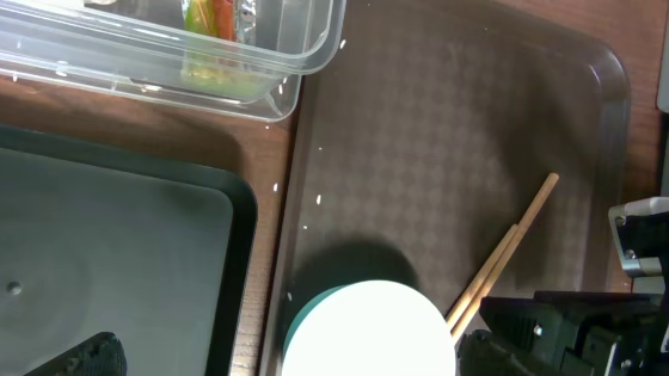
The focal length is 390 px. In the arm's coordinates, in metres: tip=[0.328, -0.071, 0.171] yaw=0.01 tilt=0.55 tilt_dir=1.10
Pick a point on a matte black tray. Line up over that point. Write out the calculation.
Matte black tray: at (60, 239)
Going straight down, the gripper lands at: (217, 270)
Gap right in the image ≈ -0.098 m
Gap up in the image ≈ 0.021 m
Image right, in the arm's axes = (cos(yaw), sin(yaw)) = (cos(0.01), sin(0.01)) = (1.000, 0.010)
Image up, in the arm's axes = (-sin(yaw), cos(yaw)) = (-0.010, 1.000)
Move = gap right × image right + gap up × image up = -0.098 × (1.000, 0.010) + 0.021 × (-0.010, 1.000) = (-0.098, 0.020) m
New position = tip + move = (0.328, -0.071) + (-0.098, 0.020) = (0.230, -0.051) m
Length of the move = √((-0.098)² + 0.020²) = 0.100 m
Lined up before the move (within 0.02 m)? 0.100 ≥ 0.02, so no
